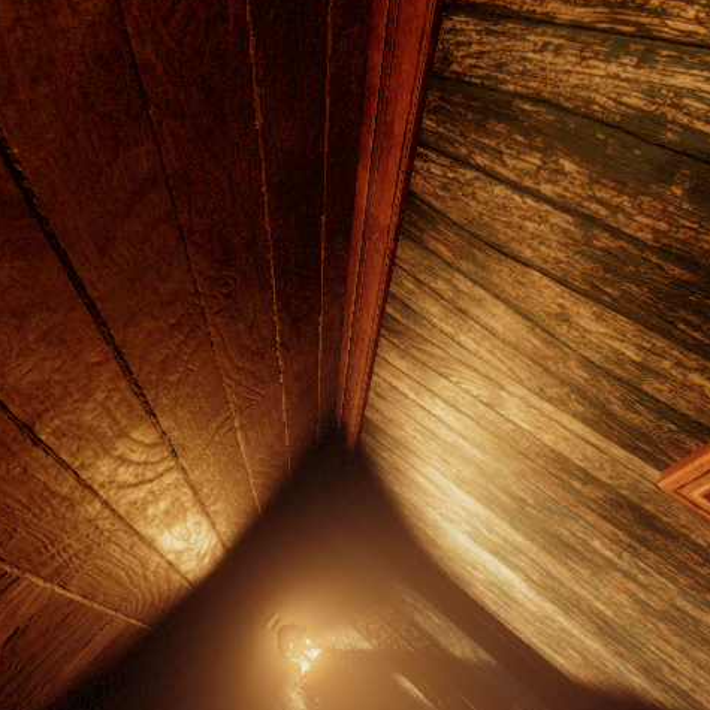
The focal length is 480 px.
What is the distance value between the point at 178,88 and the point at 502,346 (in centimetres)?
165

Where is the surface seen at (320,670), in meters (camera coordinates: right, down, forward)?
(-0.29, 2.52, 3.92)

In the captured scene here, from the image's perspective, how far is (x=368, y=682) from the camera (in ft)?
13.4

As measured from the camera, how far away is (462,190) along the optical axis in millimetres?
1800

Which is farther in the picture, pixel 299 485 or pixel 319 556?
pixel 319 556

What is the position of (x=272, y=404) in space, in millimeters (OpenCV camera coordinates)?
(-454, 264, 2595)

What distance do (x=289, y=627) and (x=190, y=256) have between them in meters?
3.90

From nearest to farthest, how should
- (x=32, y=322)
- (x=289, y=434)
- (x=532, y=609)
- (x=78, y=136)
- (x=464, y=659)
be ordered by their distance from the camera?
1. (x=78, y=136)
2. (x=32, y=322)
3. (x=289, y=434)
4. (x=532, y=609)
5. (x=464, y=659)

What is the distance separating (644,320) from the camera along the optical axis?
1686 millimetres

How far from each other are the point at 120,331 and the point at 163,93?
2.19 feet

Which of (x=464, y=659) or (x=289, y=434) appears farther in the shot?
(x=464, y=659)

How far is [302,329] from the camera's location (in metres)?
2.37

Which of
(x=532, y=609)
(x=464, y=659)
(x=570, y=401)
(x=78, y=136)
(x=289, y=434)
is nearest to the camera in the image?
(x=78, y=136)

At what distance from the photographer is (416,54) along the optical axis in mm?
1475

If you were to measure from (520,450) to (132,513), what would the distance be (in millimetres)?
1933

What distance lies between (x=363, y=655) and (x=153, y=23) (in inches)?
182

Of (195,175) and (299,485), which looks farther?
(299,485)

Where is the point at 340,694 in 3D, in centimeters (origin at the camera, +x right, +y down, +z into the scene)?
(-14, 278, 403)

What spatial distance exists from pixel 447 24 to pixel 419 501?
3.31 m

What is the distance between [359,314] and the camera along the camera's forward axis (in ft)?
8.73

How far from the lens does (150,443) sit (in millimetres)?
1839

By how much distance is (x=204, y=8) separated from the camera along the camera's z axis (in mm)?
1024

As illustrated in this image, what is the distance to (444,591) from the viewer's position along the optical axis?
4546 mm
